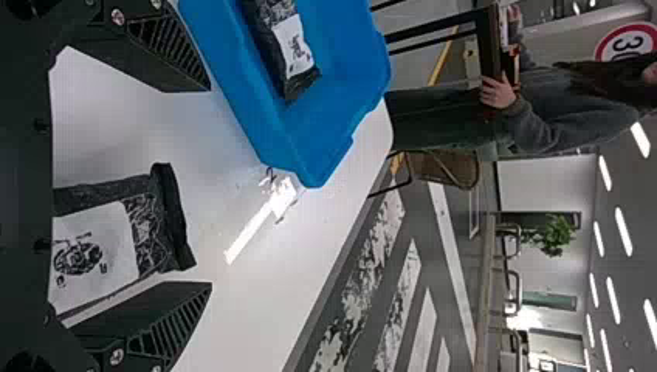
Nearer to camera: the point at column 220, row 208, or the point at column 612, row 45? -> point at column 220, row 208
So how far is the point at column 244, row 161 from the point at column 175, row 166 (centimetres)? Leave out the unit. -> 8.3
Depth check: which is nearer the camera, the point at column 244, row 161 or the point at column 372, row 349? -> point at column 244, row 161
